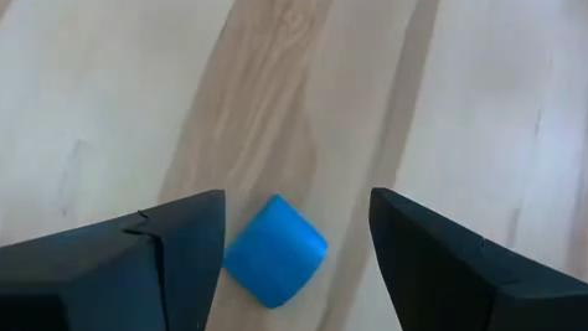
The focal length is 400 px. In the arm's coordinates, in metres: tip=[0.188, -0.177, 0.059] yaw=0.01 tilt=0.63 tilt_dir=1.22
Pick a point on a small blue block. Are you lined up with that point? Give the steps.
Small blue block: pixel (276, 249)
Going straight down, the gripper lands at: (249, 217)
Offset right in the picture ≈ 0.009 m
Offset up in the picture ≈ -0.012 m
Picture right, in the arm's axes = (cos(yaw), sin(yaw)) = (cos(0.01), sin(0.01)) = (1.000, 0.010)
Picture up, in the arm's axes = (-sin(yaw), cos(yaw)) = (-0.010, 1.000)
Move = offset right × picture right + offset up × picture up = 0.009 × (1.000, 0.010) + (-0.012) × (-0.010, 1.000) = (0.009, -0.012) m
New position = tip + move = (0.188, -0.177) + (0.009, -0.012) = (0.197, -0.189) m
Distance to move = √(0.009² + (-0.012)²) = 0.015 m
Lined up (within 0.02 m)? 0.015 < 0.02, so yes
